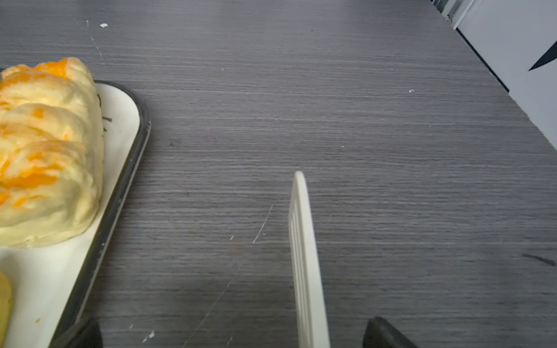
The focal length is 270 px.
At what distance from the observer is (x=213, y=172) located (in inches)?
7.16

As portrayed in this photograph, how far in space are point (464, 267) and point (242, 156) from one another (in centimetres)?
14.8

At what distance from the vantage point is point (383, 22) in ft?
1.16

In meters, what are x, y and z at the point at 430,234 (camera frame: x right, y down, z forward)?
(0.092, 0.035, 0.187)

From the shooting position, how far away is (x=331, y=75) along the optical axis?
0.888ft

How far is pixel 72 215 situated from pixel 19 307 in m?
0.05

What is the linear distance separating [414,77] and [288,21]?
146mm

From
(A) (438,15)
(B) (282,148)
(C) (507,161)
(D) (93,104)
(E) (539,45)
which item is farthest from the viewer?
(A) (438,15)

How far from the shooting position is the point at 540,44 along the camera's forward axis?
0.33 metres

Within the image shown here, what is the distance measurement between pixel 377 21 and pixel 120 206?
1.141ft

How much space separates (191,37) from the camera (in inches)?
10.79

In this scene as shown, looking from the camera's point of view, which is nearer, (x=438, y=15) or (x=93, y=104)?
(x=93, y=104)

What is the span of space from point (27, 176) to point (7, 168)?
12mm

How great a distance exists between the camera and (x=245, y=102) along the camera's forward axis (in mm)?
228

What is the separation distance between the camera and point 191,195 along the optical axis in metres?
0.17

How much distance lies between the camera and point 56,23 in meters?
0.26

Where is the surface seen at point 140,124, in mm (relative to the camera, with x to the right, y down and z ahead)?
(-97, -32, 177)

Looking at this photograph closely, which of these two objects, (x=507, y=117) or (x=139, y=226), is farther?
(x=507, y=117)

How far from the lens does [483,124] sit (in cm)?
26.3

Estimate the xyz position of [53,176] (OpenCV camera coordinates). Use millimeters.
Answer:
(-107, 1, 115)

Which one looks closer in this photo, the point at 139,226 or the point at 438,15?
the point at 139,226

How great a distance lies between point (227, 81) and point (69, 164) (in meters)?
0.15

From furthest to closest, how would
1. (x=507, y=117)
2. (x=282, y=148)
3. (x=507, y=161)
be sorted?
(x=507, y=117), (x=507, y=161), (x=282, y=148)
